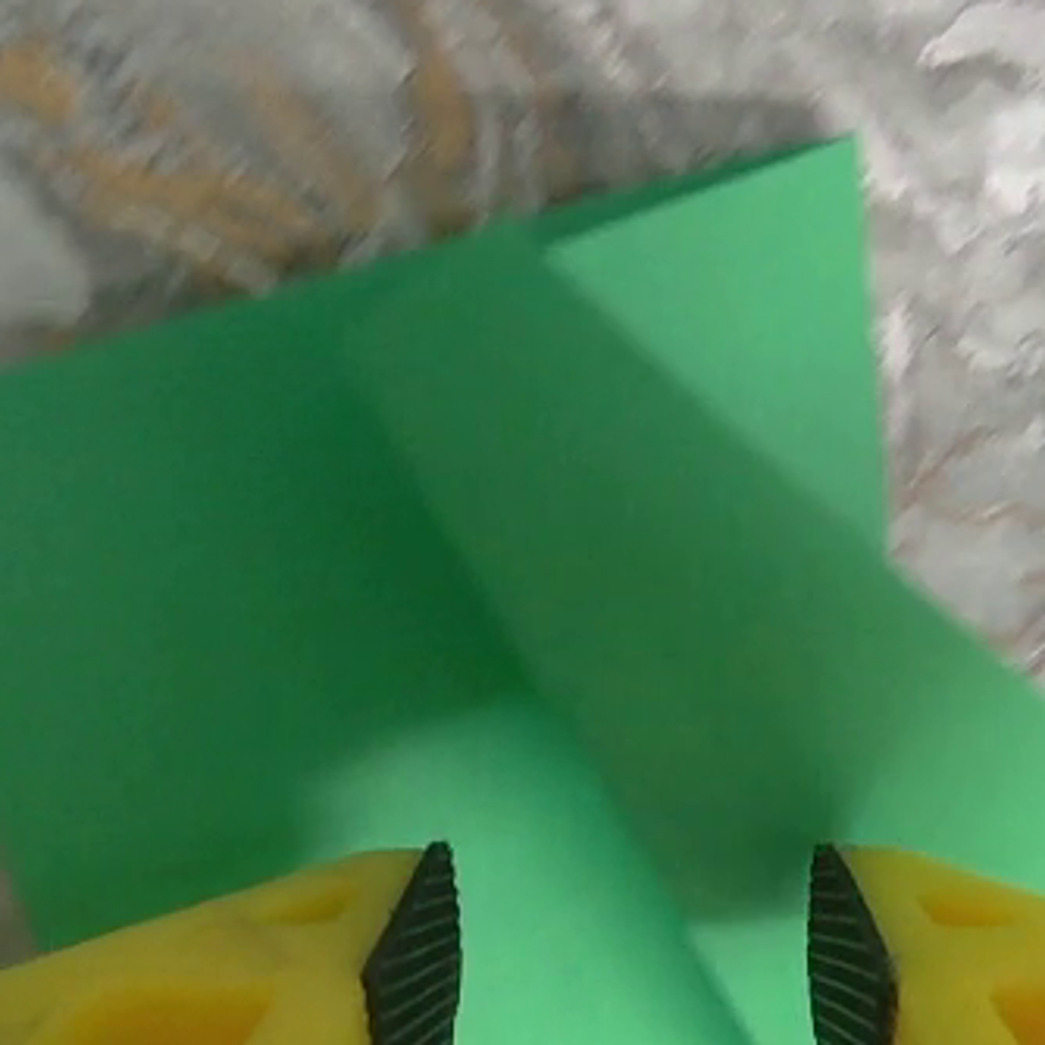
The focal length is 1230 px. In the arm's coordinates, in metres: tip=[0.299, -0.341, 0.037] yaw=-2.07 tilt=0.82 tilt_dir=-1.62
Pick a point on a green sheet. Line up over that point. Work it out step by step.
Green sheet: pixel (242, 630)
Going straight down, the gripper lands at: (471, 830)
Gap right in the picture ≈ -0.020 m
Gap up in the picture ≈ 0.022 m
Picture right, in the arm's axes = (cos(yaw), sin(yaw)) = (cos(-2.07), sin(-2.07)) = (-0.479, -0.878)
Picture up, in the arm's axes = (-sin(yaw), cos(yaw)) = (0.878, -0.479)
Move = gap right × picture right + gap up × picture up = -0.020 × (-0.479, -0.878) + 0.022 × (0.878, -0.479) = (0.029, 0.007) m
New position = tip + move = (0.299, -0.341) + (0.029, 0.007) = (0.328, -0.334) m
Distance to move = √(0.029² + 0.007²) = 0.030 m
Lined up before moving (within 0.02 m)? 0.030 ≥ 0.02, so no
